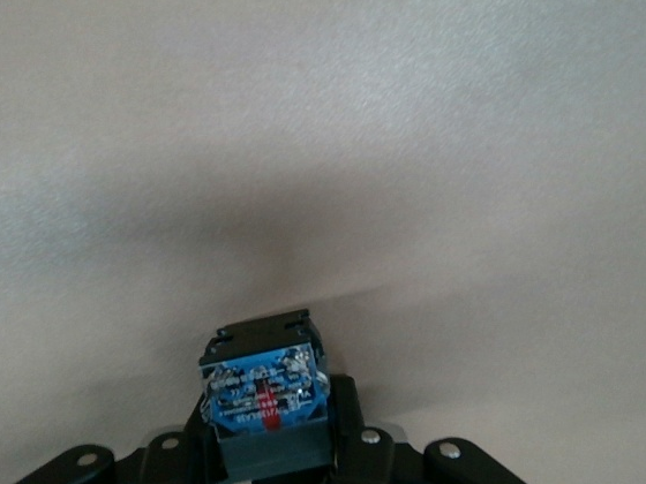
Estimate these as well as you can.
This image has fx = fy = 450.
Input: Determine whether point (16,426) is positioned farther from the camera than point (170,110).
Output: Yes.
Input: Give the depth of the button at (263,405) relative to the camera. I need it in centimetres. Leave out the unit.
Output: 12.5
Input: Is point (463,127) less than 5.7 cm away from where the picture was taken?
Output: No.
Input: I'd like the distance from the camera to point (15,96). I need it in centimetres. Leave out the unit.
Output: 13.7
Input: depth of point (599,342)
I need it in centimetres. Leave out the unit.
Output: 15.6
